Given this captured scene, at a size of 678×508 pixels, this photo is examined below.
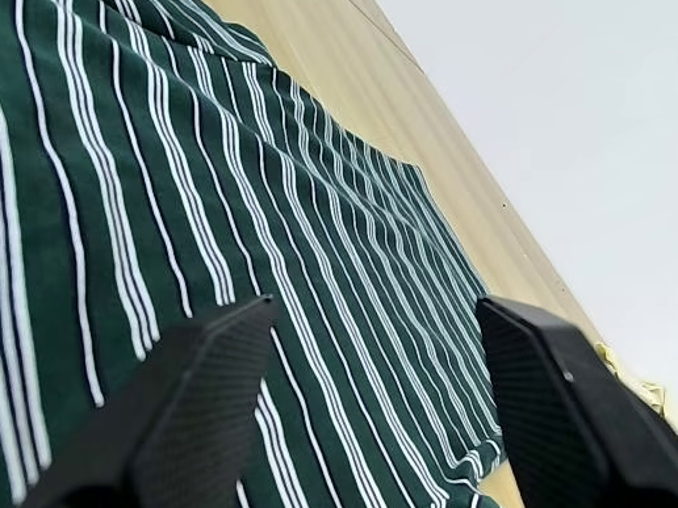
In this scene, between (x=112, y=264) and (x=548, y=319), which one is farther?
(x=112, y=264)

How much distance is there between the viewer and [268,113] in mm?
297

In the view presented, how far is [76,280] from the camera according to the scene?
0.123 metres

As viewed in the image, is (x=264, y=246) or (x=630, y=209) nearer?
(x=264, y=246)

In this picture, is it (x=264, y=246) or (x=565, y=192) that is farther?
(x=565, y=192)

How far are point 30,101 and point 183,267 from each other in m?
0.077

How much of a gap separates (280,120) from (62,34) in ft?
0.504

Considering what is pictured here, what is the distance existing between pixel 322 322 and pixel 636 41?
0.731m

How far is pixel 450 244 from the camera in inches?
17.35

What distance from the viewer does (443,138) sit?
66.1 centimetres

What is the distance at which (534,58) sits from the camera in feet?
2.375

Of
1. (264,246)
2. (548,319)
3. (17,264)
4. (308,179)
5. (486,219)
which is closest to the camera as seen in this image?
(548,319)

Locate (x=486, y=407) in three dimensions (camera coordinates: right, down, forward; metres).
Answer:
(0.112, 0.117, 0.298)

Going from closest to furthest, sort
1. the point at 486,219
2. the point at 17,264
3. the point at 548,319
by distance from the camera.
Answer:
the point at 548,319
the point at 17,264
the point at 486,219

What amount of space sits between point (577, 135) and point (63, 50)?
745mm

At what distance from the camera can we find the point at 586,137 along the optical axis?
68.2 cm

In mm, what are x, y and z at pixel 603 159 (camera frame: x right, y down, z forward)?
(435, -155, 668)

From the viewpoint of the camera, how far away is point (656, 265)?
622mm

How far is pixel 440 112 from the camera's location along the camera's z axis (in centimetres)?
74.8

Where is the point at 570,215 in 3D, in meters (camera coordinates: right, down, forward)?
(0.400, -0.065, 0.698)

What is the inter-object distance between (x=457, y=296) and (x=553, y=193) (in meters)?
0.448

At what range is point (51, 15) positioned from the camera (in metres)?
0.172

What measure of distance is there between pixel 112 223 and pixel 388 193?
0.927 ft
